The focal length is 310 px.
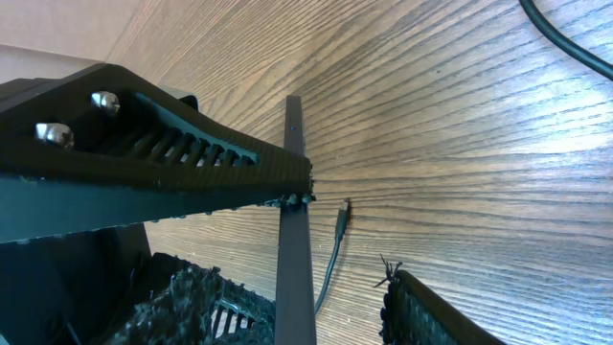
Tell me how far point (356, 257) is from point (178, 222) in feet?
1.23

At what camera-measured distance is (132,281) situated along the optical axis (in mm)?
143

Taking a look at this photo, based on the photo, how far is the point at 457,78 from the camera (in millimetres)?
199

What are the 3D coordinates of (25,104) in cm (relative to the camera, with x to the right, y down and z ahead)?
(-6.6, -1.6, 7.3)

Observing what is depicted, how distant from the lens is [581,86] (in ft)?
0.52

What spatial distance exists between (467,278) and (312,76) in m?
0.20

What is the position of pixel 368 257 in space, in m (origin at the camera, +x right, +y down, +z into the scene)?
(0.054, 0.072, 0.259)

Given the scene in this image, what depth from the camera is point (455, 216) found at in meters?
0.21

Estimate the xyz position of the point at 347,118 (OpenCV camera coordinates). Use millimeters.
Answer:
(37, -44, 263)

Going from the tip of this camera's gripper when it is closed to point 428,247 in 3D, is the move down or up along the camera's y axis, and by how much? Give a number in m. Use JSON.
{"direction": "down", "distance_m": 0.020}

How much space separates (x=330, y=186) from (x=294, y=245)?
21.0 centimetres

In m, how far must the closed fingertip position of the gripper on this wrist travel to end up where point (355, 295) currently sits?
0.20

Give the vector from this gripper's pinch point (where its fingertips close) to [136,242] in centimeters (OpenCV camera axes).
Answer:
(-7.8, -0.1, 5.0)

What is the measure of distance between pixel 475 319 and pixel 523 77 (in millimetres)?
154

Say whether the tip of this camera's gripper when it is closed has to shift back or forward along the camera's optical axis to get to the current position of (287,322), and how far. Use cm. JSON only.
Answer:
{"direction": "back", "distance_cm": 3.7}

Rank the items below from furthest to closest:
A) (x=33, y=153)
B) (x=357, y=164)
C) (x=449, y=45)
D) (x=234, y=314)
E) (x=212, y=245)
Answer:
1. (x=212, y=245)
2. (x=357, y=164)
3. (x=449, y=45)
4. (x=234, y=314)
5. (x=33, y=153)

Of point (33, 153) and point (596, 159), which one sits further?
point (596, 159)

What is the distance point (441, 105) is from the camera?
8.18 inches

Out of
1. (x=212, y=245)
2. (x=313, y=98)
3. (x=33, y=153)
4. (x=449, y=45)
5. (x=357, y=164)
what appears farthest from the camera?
(x=212, y=245)

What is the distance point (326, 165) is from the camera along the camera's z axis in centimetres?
28.3

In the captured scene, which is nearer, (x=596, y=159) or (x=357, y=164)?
(x=596, y=159)

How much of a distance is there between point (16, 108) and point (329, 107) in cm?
22.7

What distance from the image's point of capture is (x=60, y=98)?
0.08m

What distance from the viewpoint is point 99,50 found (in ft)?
2.39

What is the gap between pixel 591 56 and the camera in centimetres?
13.9

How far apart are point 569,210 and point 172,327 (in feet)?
0.65

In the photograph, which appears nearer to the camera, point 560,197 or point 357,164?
point 560,197
